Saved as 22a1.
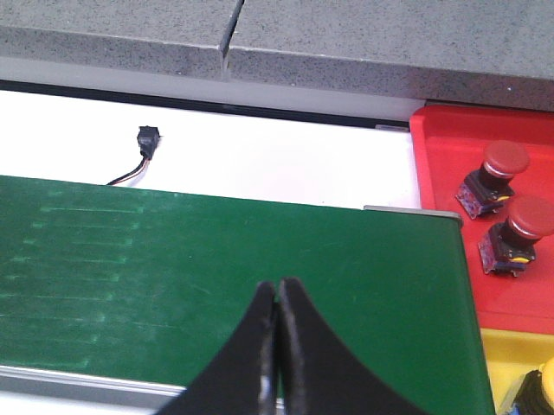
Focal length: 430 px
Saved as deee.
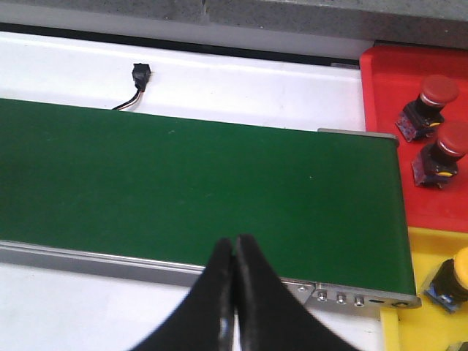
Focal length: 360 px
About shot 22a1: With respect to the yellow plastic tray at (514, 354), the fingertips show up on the left side of the frame.
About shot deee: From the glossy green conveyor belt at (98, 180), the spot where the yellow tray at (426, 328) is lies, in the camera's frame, 0.29 meters to the right, 0.13 meters down and 0.00 meters back.
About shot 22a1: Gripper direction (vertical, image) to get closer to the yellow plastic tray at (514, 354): down.
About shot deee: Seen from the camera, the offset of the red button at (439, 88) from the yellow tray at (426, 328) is 0.04 meters to the right, 0.23 meters up and 0.05 meters forward.
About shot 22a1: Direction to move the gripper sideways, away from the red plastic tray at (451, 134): left.
